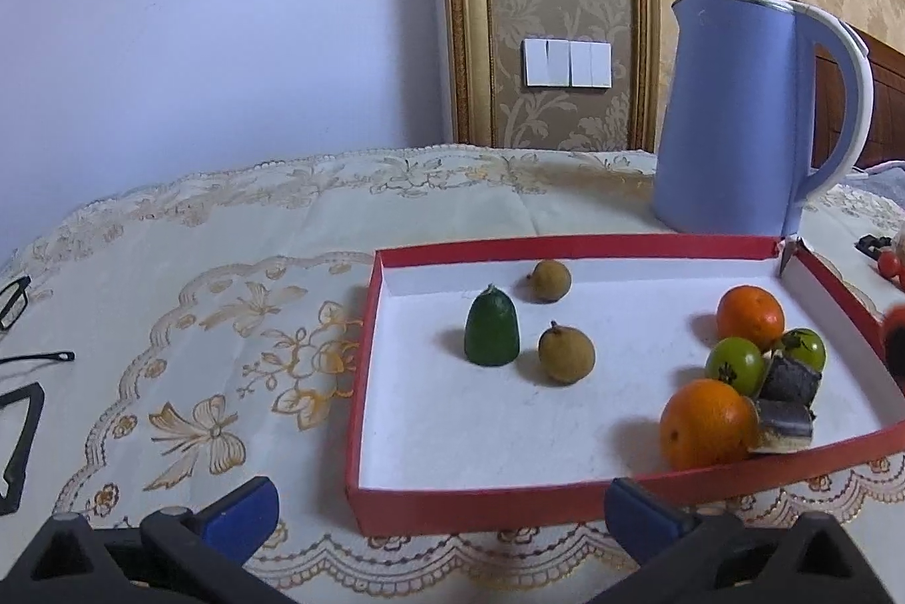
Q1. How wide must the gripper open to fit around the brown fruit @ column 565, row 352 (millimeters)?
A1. I'd say 30 mm.

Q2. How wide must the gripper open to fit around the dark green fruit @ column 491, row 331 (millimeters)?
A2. I'd say 27 mm.

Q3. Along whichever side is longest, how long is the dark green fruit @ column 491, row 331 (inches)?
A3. 1.7 in.

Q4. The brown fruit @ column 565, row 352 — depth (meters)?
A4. 0.241 m from the camera.

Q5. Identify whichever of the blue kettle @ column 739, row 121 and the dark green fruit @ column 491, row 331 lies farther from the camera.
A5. The blue kettle is deeper.

